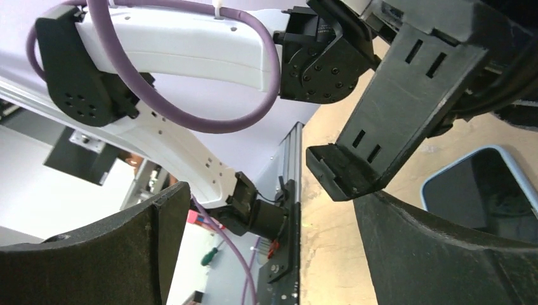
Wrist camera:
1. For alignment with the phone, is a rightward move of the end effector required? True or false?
True.
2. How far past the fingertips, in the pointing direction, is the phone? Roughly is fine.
Roughly 1 inch.
